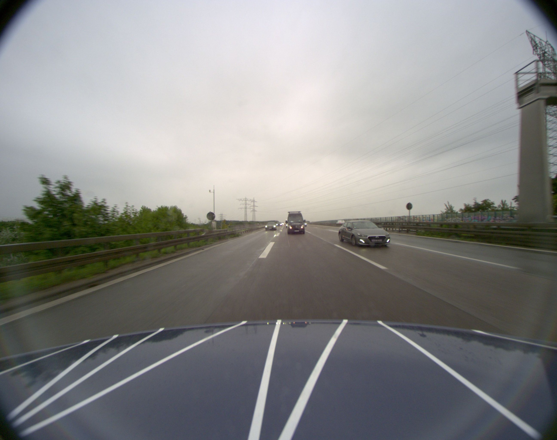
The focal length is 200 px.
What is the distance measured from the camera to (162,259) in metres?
8.91

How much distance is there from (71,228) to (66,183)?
2581 mm

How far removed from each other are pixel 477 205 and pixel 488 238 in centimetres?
4258

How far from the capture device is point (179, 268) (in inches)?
290

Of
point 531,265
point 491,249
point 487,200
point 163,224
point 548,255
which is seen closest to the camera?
point 531,265

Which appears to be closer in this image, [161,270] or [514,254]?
[161,270]

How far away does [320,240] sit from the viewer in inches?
610

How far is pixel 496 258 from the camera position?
24.5 ft

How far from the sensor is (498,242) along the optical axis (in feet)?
33.5

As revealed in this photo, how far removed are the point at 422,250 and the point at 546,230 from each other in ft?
15.2

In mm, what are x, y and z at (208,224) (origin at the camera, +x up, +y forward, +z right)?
(-280, 22569, -8158)

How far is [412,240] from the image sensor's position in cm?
1366

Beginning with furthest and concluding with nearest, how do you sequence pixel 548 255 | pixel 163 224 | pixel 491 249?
pixel 163 224
pixel 491 249
pixel 548 255

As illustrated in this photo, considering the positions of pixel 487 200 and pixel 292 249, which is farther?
pixel 487 200

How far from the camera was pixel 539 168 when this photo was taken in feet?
31.2

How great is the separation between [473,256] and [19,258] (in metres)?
14.2

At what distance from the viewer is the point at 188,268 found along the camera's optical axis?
23.6 feet

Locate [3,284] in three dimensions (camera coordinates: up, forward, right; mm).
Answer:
(-1239, 3905, -5520)

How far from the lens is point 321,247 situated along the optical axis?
11495 millimetres

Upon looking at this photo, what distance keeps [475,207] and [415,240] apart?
41764 millimetres

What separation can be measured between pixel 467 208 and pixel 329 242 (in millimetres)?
47156

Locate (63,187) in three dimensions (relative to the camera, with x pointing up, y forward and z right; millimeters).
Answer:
(1725, 9873, -10915)

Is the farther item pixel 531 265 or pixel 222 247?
pixel 222 247
